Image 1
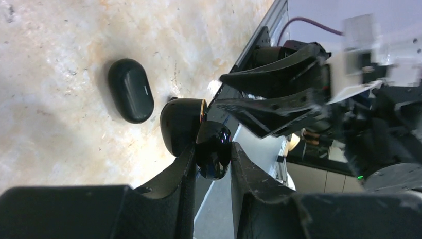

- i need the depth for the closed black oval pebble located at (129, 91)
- 8.3 in
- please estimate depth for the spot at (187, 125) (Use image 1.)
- 5.5 in
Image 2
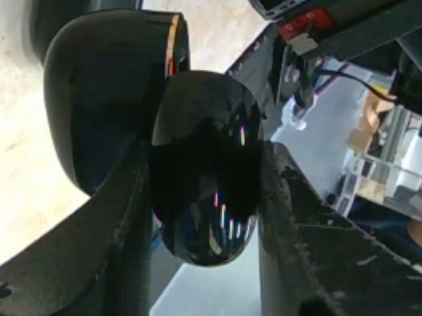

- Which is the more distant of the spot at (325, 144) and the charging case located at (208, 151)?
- the spot at (325, 144)
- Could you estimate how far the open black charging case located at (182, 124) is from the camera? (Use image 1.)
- 5.5 in
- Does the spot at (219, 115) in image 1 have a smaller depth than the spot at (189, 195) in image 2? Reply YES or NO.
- NO
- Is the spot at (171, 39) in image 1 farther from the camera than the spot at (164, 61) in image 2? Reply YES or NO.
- YES
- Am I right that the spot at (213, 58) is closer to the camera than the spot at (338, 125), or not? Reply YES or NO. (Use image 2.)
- YES
